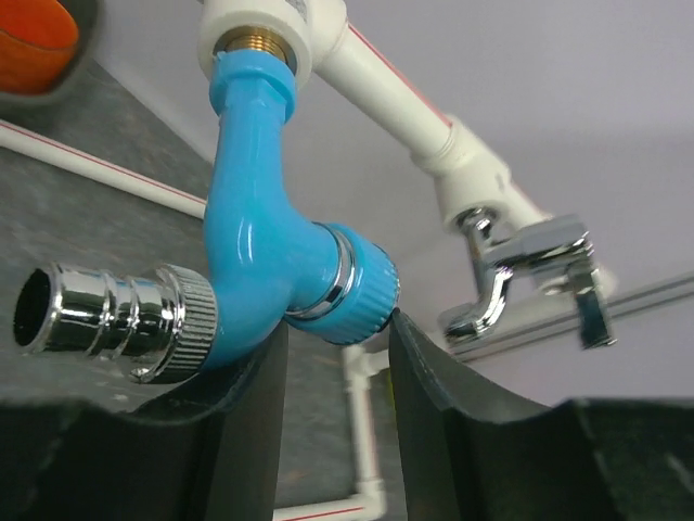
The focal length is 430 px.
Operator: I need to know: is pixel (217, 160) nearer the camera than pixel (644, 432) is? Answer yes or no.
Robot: No.
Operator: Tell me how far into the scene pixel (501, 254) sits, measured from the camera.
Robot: 21.8 centimetres.
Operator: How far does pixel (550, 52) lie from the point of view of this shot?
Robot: 48.3 centimetres.
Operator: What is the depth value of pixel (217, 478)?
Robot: 6.1 centimetres.
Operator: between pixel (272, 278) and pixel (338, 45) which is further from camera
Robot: Pixel (338, 45).
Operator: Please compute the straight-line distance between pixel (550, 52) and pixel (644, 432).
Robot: 56.0 centimetres.
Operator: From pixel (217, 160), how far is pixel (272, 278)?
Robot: 3.9 centimetres.
